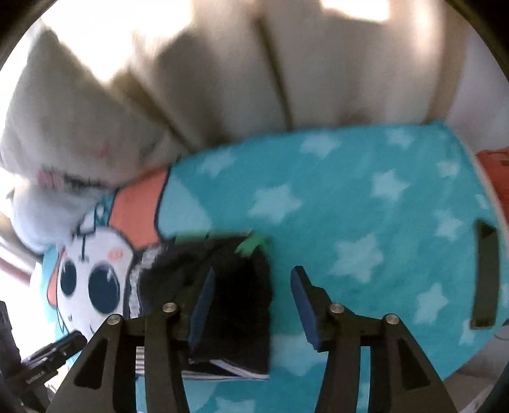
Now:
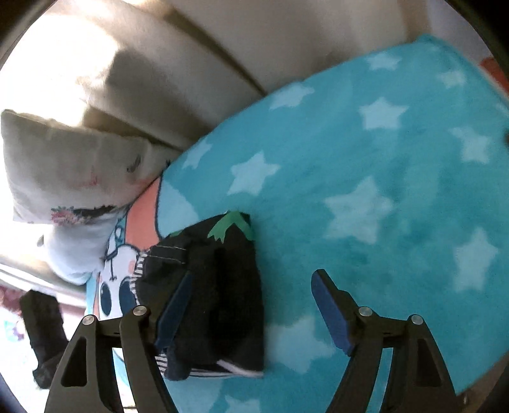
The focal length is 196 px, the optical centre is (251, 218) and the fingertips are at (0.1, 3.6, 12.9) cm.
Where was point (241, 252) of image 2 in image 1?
[259, 270]
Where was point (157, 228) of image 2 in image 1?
[157, 222]
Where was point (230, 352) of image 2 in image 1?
[237, 354]
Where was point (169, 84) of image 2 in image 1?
[217, 86]
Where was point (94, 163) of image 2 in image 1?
[112, 134]
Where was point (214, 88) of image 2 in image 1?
[255, 107]
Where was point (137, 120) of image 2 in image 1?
[170, 106]
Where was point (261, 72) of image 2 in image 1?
[300, 106]
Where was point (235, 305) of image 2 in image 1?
[247, 313]
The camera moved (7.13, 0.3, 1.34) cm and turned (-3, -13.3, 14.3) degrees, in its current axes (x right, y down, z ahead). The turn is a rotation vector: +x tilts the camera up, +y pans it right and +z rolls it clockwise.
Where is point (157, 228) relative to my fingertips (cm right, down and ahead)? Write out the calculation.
Match in image 1: (157, 222)
Lens distortion: small
Without the rotation = (157, 222) rotated by (3, 13.3, -14.3) degrees = (210, 228)
Disparity in x = 210 - 157 = 53 px
Pixels from centre = 210 - 251 = -41 px
Depth = (focal length · move right - pixels from centre · move ahead) / disparity = (196 · 7.13 - (-41) · 1.34) / 53 = (1397.48 - (-54.94)) / 53 = 1452.42 / 53 = 27.4 cm
Right of the camera ≈ -14.2 cm
Down from the camera ≈ 1.5 cm
From the fingertips = (right, down, depth) - fingertips = (-14.2, 1.5, 27.4) - (0.1, 3.6, 12.9) = (-14.3, -2.1, 14.5) cm
If I closed now, would that point be between the fingertips? no
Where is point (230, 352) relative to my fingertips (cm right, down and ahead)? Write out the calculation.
Match in image 1: (237, 354)
Lens distortion: too large to triangulate
Depth by eye ≈ 12.0 cm
Right of the camera ≈ -1.5 cm
Down from the camera ≈ 9.9 cm
From the fingertips = (right, down, depth) - fingertips = (-1.5, 9.9, 12.0) - (0.1, 3.6, 12.9) = (-1.6, 6.3, -0.9) cm
If I closed now, would that point be between the fingertips? no
